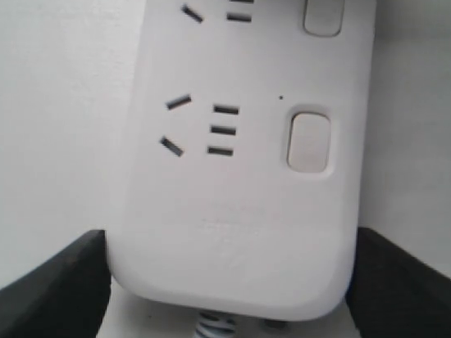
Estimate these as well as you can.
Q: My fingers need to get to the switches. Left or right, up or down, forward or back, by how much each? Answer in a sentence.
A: The move is 2.1cm right, 3.9cm up and 0.4cm forward.
